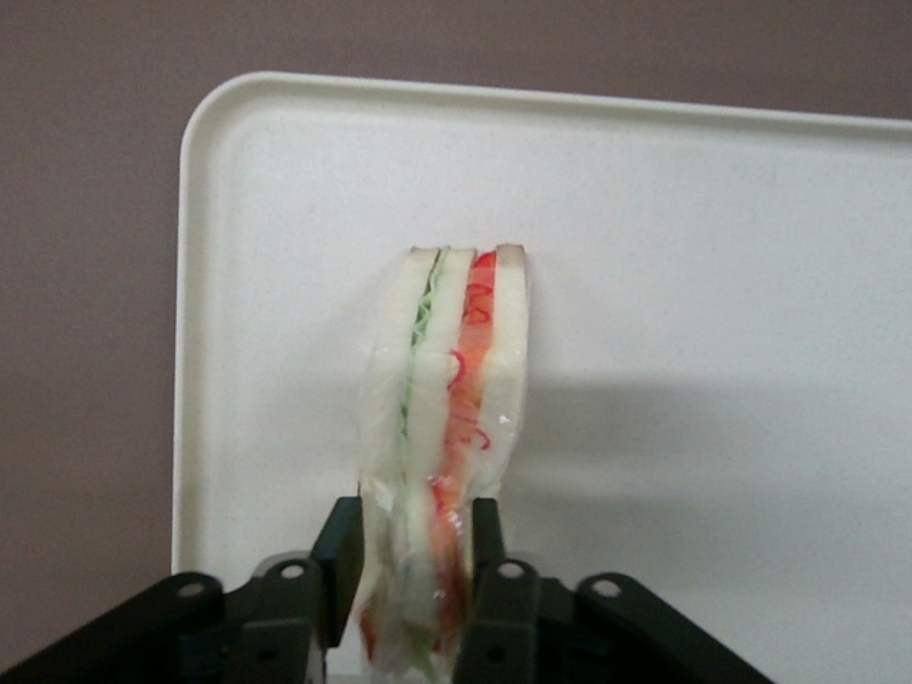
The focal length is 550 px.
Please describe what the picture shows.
A black two-fingered gripper is positioned around a wrapped sandwich with green and red fillings, which is over a white tray.
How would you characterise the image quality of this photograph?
The image is slightly soft and grainy, although the main subject remains clearly recognisable.
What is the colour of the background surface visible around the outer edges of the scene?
Greyish brown
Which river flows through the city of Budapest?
The Danube
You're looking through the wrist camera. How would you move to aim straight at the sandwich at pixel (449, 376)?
0.9 cm to the right, 4.5 cm up
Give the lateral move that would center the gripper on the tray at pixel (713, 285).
11.5 cm to the right
